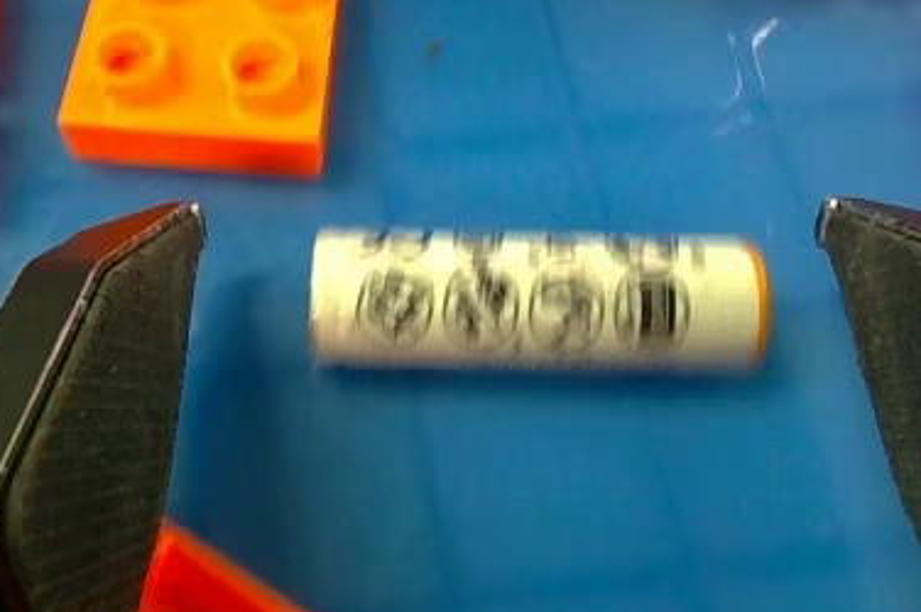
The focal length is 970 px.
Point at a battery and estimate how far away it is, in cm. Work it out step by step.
Pixel: (400, 297)
Edges: (311, 298), (769, 304)
Size in pixels = sqrt((769 - 311)**2 + (304 - 298)**2) = 458 px
Actual size ~ 4.9 cm
Depth = focal length * actual size / size in pixels = 970 * 4.9 / 458 = 10.4 cm
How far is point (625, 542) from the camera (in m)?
0.10
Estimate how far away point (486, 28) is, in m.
0.14
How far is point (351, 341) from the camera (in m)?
0.10
